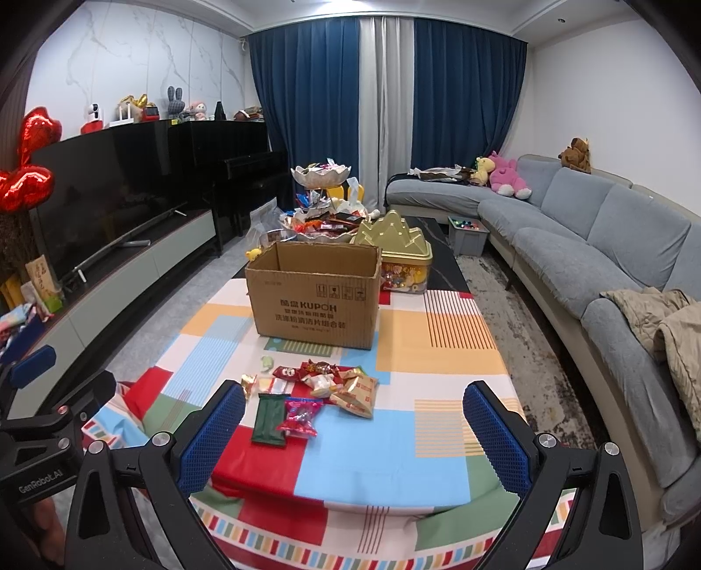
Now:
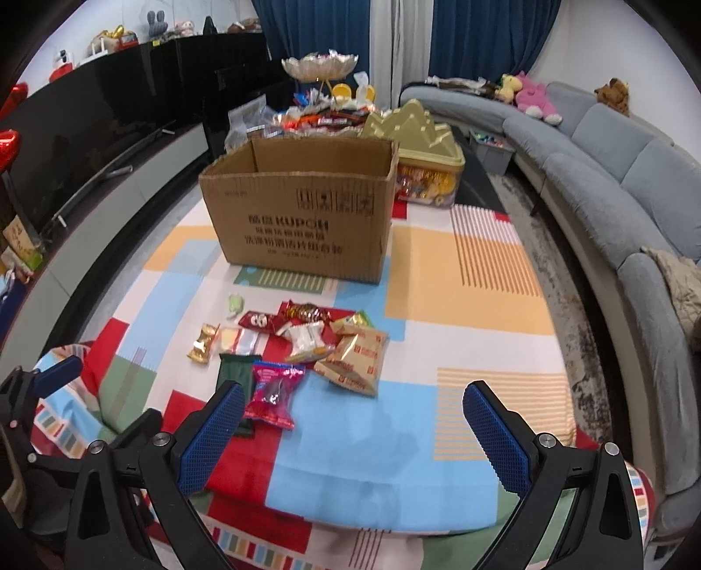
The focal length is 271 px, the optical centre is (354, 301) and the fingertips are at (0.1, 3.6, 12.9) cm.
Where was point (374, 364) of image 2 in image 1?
[370, 396]
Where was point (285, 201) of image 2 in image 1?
[307, 291]
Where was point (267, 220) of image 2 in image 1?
[294, 304]
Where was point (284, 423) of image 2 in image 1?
[309, 433]
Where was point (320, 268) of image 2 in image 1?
[329, 339]
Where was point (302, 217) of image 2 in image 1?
[319, 302]
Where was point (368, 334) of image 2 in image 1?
[364, 377]
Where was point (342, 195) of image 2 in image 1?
[346, 288]
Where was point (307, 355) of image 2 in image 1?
[324, 390]
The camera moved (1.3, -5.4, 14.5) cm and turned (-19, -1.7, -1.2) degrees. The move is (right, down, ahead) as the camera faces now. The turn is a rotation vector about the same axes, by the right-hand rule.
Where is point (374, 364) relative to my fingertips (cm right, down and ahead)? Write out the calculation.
Same point in image 1: (370, 396)
Lens distortion: too large to triangulate
Depth ≈ 26.0 cm
Right of the camera ≈ 2.0 cm
Down from the camera ≈ 6.2 cm
From the fingertips = (right, down, depth) - fingertips = (2.0, 6.2, 26.0) - (0.1, 3.6, 12.9) = (1.9, 2.6, 13.1) cm
Between the fingers? no
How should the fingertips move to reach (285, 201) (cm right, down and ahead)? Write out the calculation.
Same point in image 1: (307, 291)
Lens distortion: too large to triangulate
Depth ≈ 26.7 cm
Right of the camera ≈ -7.4 cm
Down from the camera ≈ -10.7 cm
From the fingertips = (right, down, depth) - fingertips = (-7.4, -10.7, 26.7) - (0.1, 3.6, 12.9) = (-7.5, -14.3, 13.8) cm
Between the fingers? no
